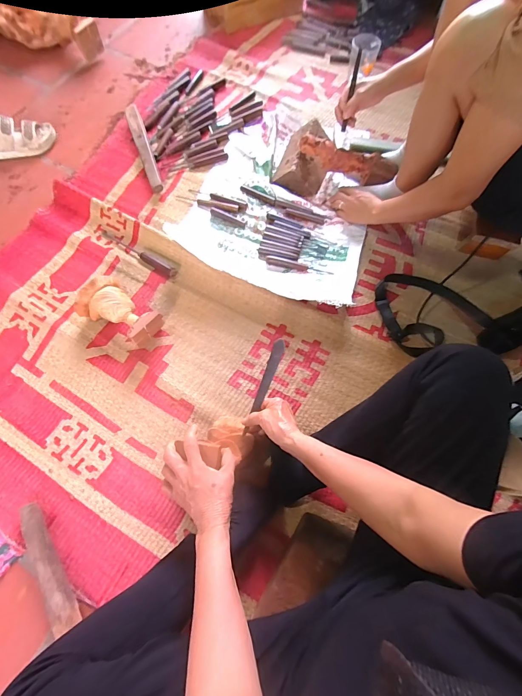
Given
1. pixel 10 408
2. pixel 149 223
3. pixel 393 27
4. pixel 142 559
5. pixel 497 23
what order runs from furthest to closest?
1. pixel 393 27
2. pixel 149 223
3. pixel 10 408
4. pixel 142 559
5. pixel 497 23

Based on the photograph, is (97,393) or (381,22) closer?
(97,393)

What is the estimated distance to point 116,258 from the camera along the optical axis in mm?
816

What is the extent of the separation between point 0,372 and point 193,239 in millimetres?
536

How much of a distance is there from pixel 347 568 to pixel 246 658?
0.17 m

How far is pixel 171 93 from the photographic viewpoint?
99.1 centimetres

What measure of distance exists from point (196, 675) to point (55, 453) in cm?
49.5

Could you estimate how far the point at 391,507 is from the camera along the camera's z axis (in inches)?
15.11

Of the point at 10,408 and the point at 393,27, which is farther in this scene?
the point at 393,27

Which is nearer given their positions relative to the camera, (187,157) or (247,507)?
(247,507)

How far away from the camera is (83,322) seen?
76.9 centimetres

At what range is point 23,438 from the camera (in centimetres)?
66.4

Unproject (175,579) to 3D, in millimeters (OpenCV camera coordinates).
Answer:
(-124, 338, 468)

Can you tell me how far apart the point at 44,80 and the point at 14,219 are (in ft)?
1.74

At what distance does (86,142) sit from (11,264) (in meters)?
0.43

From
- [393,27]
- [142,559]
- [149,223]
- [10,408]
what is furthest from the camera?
[393,27]

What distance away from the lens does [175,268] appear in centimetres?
82.0

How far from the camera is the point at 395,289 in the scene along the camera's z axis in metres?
0.79

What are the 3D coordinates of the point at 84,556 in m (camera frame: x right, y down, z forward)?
(-0.331, 0.391, 0.600)

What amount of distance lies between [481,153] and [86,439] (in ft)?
2.92

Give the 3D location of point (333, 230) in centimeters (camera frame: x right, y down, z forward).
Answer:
(19.2, -31.0, 84.8)

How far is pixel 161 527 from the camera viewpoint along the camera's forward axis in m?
0.62

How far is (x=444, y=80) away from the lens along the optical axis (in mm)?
494
